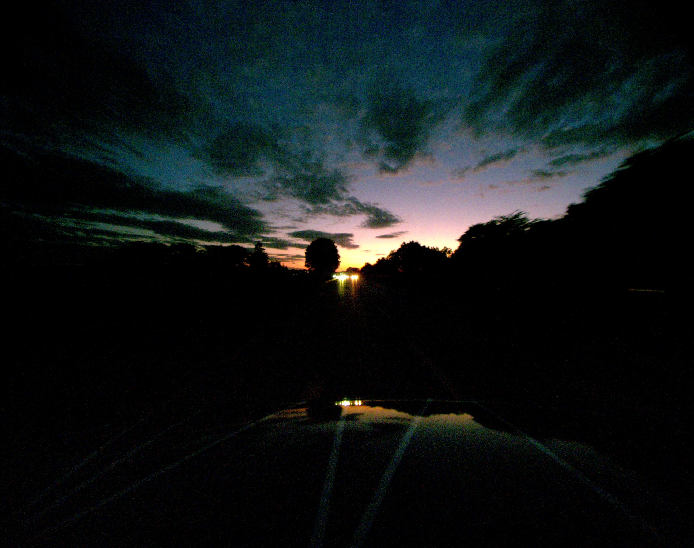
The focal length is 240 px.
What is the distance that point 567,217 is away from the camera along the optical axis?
38496 mm

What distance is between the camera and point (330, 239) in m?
70.8

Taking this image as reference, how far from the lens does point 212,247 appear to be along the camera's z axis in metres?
68.2

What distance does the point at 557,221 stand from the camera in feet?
132

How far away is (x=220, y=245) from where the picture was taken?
6802 centimetres

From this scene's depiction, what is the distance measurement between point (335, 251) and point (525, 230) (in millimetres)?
47647

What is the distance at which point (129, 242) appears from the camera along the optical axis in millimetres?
61156

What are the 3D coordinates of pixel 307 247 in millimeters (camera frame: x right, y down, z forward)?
(-11429, -8117, 67698)

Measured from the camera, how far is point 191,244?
6807cm

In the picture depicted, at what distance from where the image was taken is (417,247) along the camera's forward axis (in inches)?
2885

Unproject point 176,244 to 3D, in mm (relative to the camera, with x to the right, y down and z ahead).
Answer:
(-45575, -8507, 64551)

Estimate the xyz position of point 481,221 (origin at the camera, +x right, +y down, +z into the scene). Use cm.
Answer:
(1972, -812, 3616)

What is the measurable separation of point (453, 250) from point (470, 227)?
41293mm

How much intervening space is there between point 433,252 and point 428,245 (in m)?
5.94

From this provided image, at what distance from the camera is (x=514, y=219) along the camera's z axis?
96.2 ft
